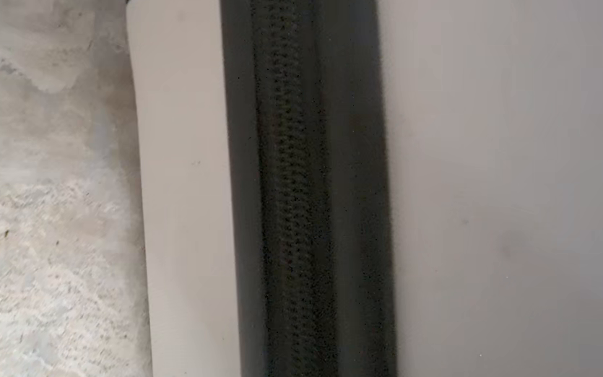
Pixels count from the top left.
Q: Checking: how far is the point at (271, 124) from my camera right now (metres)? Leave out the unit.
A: 0.106
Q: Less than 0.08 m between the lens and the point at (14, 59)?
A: No.
